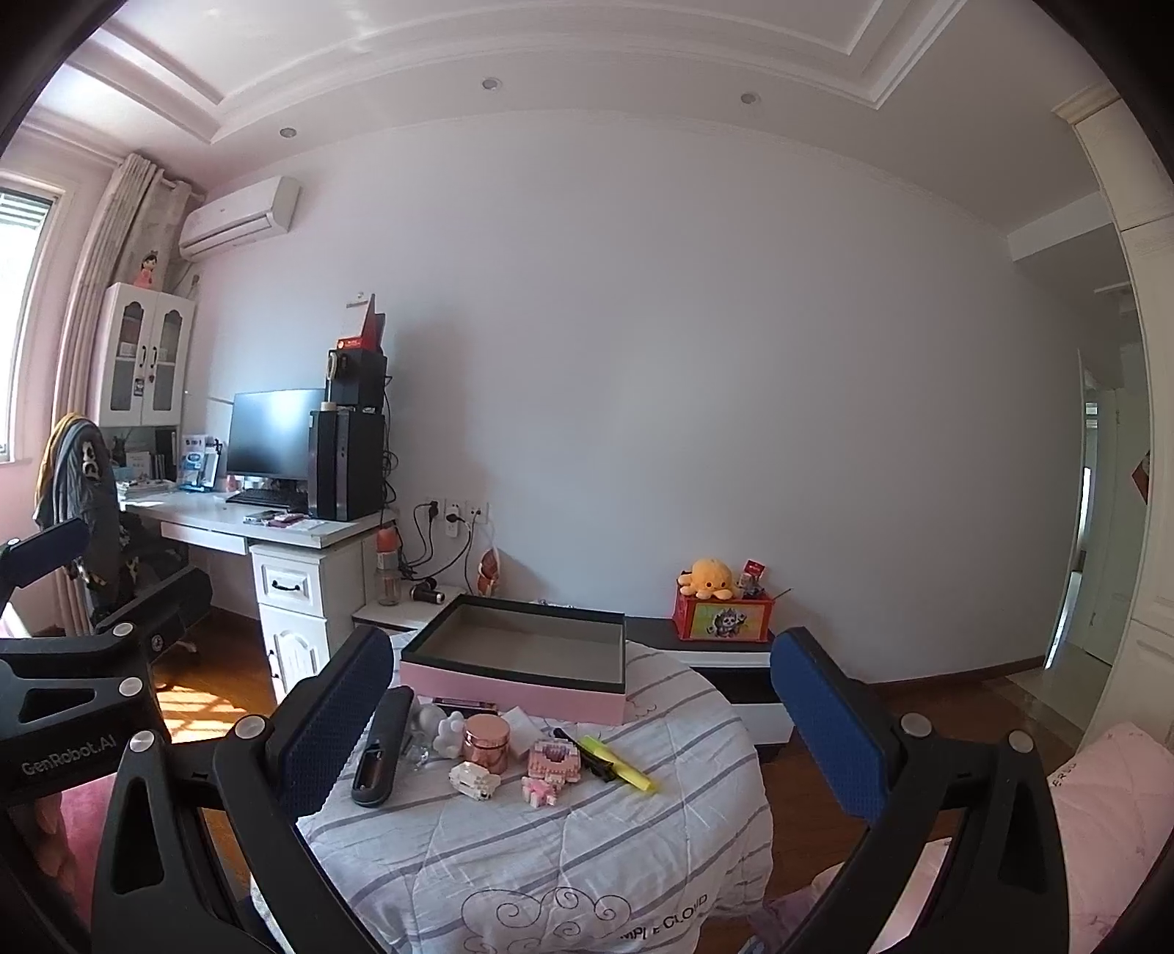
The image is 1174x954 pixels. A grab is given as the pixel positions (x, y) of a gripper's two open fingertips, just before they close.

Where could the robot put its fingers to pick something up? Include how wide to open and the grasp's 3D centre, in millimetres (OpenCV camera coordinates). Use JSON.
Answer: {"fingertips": [[438, 776], [511, 790]], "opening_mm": 72, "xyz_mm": [-98, 266, 360]}

